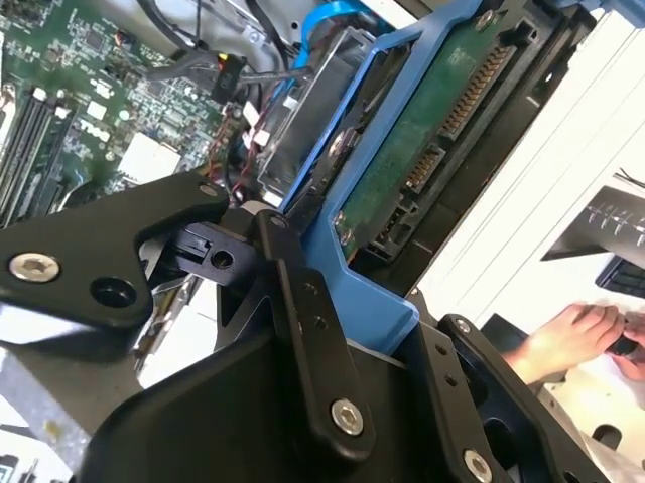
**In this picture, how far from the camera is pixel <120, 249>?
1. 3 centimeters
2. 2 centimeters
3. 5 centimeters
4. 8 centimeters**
4.

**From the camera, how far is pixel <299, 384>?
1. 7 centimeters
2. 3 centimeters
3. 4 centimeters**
1.

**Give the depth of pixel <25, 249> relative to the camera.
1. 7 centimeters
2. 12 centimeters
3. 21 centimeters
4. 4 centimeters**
1.

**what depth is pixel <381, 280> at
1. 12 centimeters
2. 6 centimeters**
1.

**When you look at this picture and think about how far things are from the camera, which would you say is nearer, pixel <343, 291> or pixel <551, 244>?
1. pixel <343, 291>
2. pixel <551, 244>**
1.

